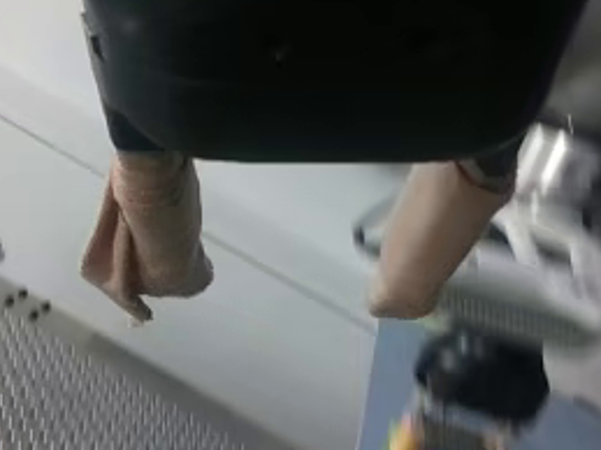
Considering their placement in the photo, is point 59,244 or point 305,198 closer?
point 59,244

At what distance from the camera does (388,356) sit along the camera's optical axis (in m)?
1.105

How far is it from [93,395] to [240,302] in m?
0.558

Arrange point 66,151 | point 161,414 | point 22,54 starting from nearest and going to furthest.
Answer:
point 161,414
point 66,151
point 22,54

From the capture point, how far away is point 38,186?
46.54 inches

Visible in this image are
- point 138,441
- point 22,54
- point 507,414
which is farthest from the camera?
point 22,54

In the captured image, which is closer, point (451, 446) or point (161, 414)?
point (451, 446)

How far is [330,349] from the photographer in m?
1.220

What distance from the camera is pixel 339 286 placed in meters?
1.282

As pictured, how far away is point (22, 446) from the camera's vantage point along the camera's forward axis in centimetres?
54.2

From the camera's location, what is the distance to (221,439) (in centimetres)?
70.7

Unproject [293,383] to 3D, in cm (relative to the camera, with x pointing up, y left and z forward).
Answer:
(-27.8, 1.2, 123.1)

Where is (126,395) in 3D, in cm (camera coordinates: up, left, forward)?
(-16.9, 17.2, 68.8)

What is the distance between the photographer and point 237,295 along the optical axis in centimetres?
120.4

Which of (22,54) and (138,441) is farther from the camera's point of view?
(22,54)

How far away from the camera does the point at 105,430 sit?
0.618m

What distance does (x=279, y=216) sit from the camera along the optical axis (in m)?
1.361

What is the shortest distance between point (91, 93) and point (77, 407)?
840 millimetres

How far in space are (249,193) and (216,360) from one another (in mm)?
328

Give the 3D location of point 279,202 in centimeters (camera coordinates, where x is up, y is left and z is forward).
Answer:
(4.3, 4.0, 135.6)

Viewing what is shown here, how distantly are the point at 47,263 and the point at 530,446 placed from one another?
83.2 centimetres

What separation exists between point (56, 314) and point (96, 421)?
17.1cm

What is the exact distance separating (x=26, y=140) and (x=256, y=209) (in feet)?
1.440
